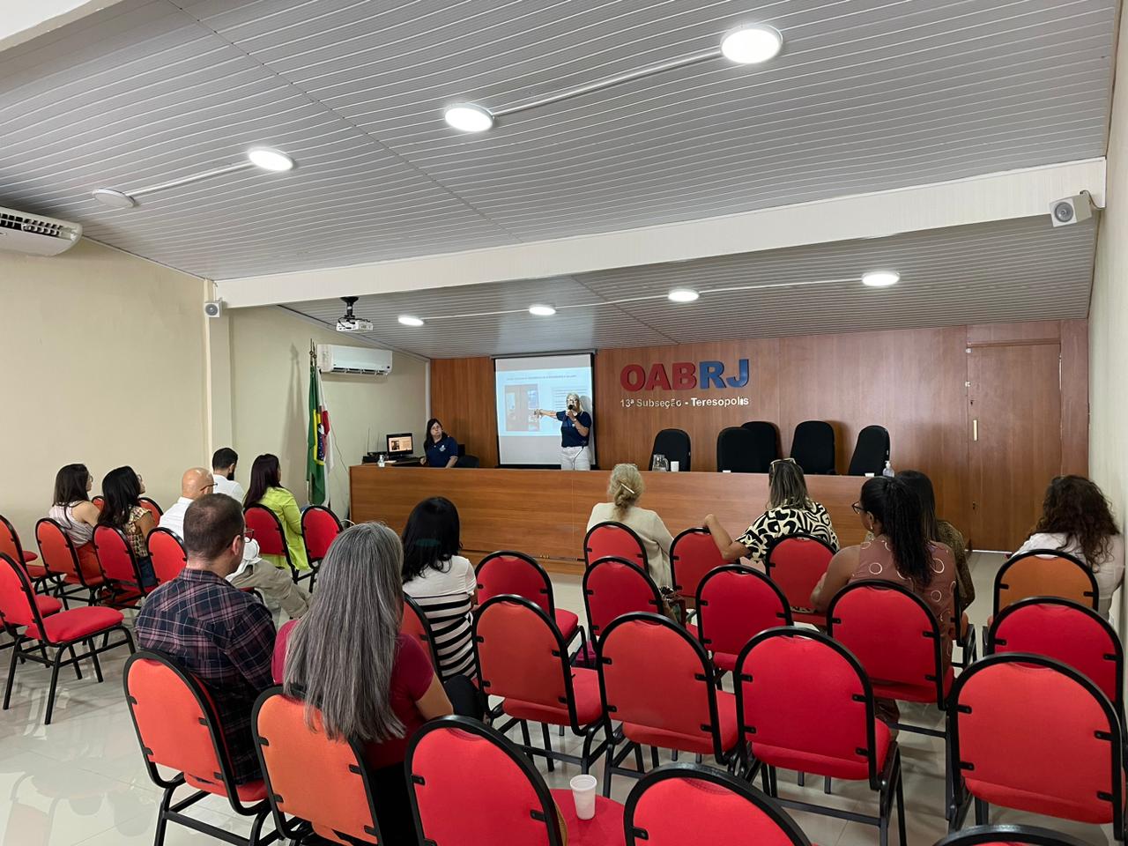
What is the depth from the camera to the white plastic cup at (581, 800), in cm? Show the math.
Edges: (583, 774), (583, 820)
Real size across the view ≈ 11.9 cm
Size in pixels = 820 − 774 = 46 px
Focal length ≈ 700 px
Depth = focal length × real size ÷ size in pixels = 700 × 11.9 ÷ 46 = 181.1 cm
